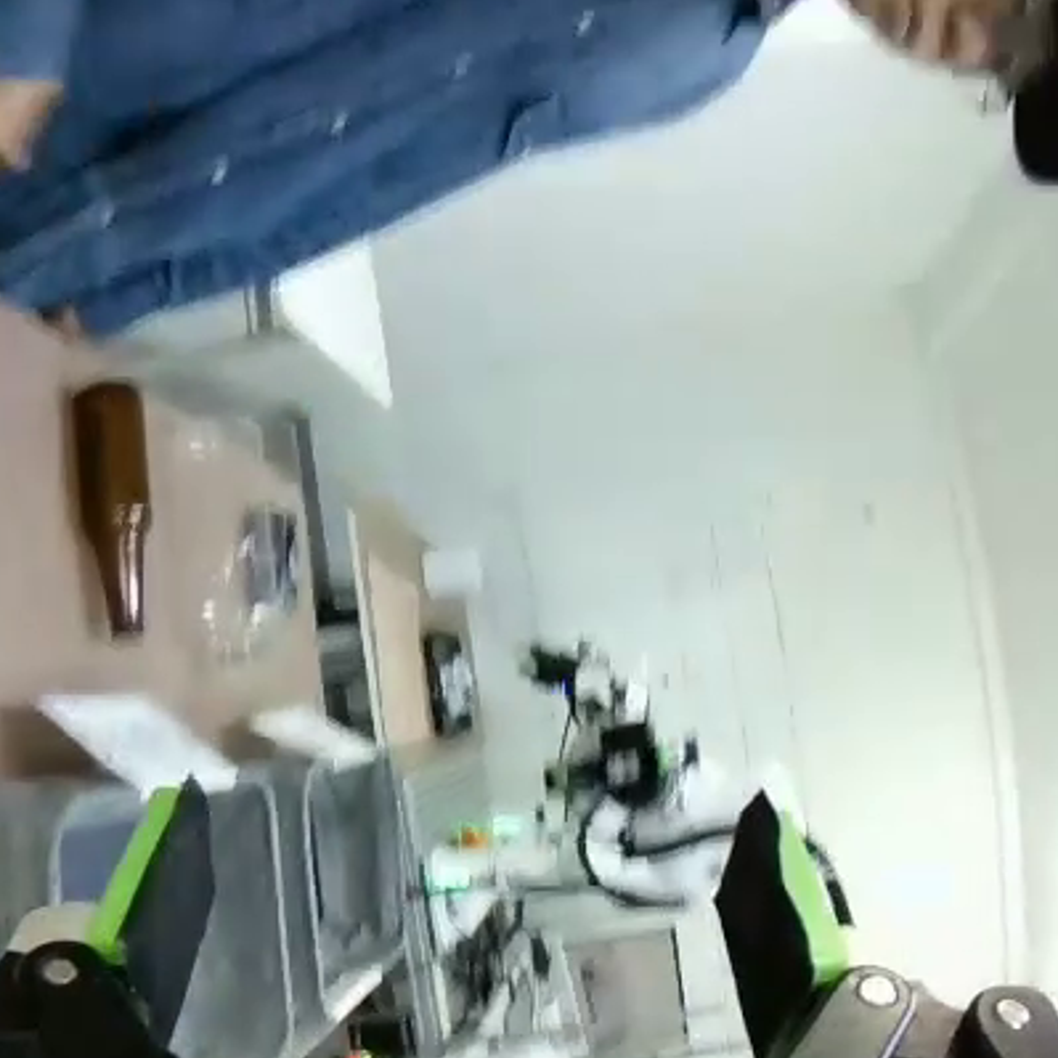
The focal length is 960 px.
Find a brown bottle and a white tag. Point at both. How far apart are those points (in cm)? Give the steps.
Brown bottle: pixel (112, 468), depth ≈ 69.6 cm
White tag: pixel (128, 733), depth ≈ 60.6 cm
Gap in the image plane ≈ 18.8 cm
Depth gap = 69.6 − 60.6 = 9.0 cm
Straight-line distance = √(gap in the image plane² + depth gap²) = √(18.8² + 9.0²) = 20.8 cm
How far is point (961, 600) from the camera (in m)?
3.151
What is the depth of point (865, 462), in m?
3.323
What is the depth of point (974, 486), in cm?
301.6
